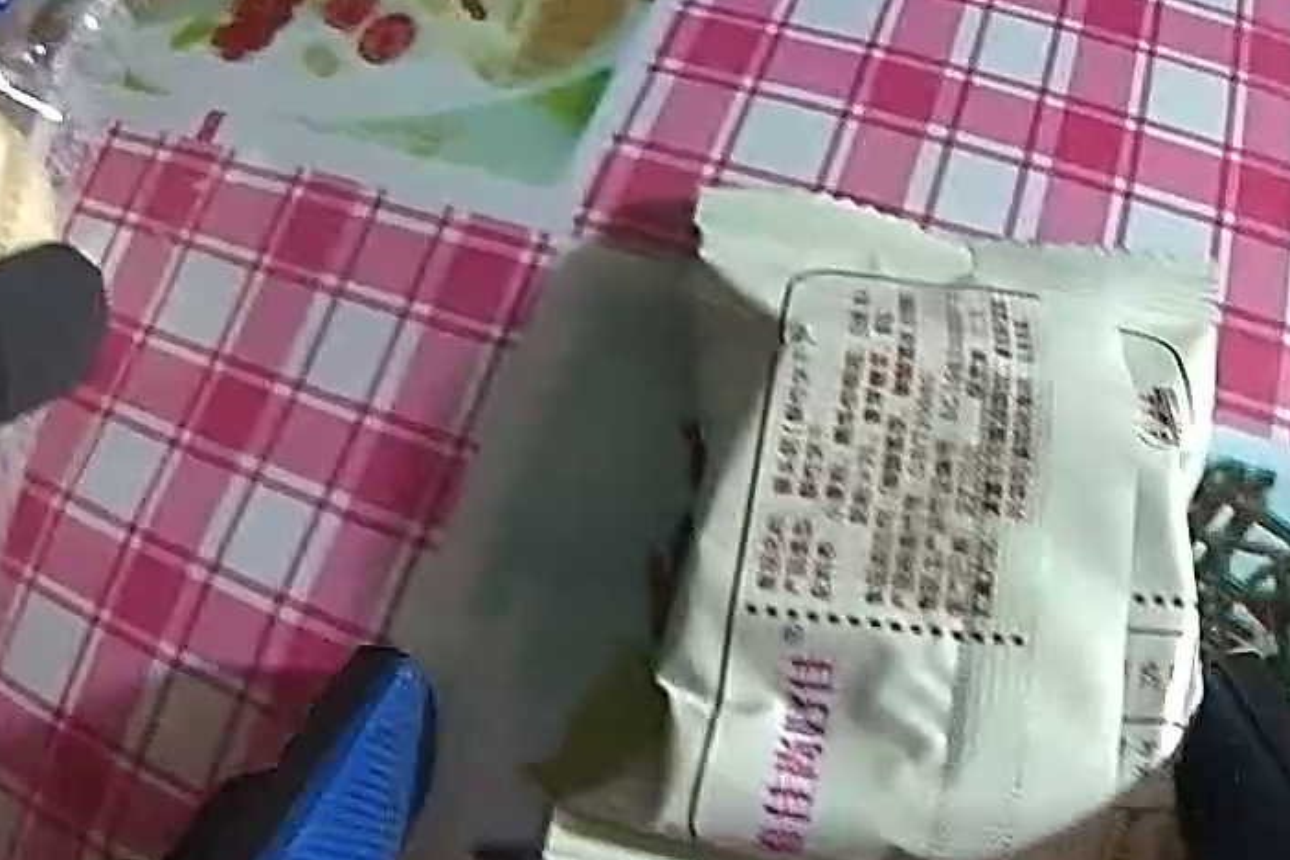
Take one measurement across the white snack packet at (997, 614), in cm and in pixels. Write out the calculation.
Real span ≈ 5.0 cm
Edges: (690, 557), (1194, 652)
Span in pixels = √((1194 − 690)² + (652 − 557)²) = 513 px
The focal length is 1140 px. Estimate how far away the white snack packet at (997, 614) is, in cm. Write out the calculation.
Depth = focal length × real span ÷ span in pixels = 1140 × 5.0 ÷ 513 = 11.1 cm
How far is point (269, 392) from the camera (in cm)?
13.5
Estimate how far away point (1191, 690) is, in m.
0.102
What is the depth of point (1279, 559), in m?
0.126
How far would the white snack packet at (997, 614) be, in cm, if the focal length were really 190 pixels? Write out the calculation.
Depth = focal length × real span ÷ span in pixels = 190 × 5.0 ÷ 513 = 1.9 cm
